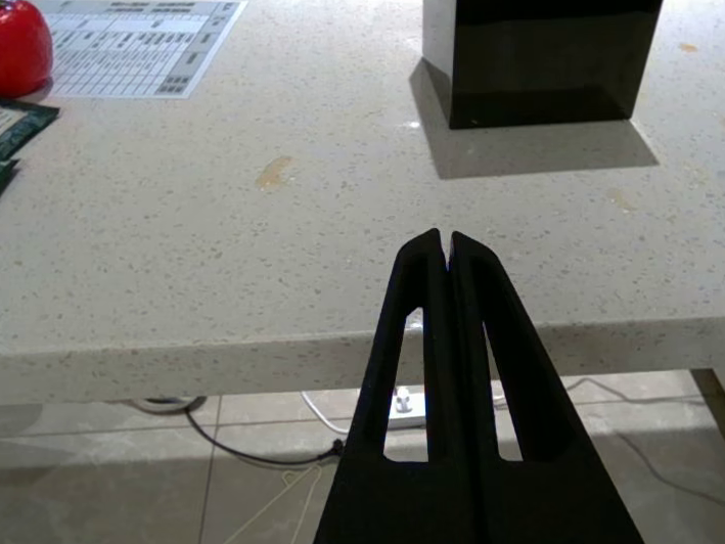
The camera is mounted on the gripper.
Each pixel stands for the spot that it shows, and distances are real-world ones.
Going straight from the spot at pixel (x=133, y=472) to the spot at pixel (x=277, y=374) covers 1078 millimeters.
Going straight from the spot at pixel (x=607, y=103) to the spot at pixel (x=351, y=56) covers 221 millimeters.
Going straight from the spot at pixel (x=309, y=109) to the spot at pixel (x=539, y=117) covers 168 millimeters.
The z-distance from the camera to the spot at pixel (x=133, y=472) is 1272 millimeters.
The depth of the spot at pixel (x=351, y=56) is 571 millimeters.
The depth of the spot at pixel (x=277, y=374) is 330 millimeters.
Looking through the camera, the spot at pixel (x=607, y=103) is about 466 millimeters away.
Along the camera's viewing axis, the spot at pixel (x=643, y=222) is 385 millimeters out.
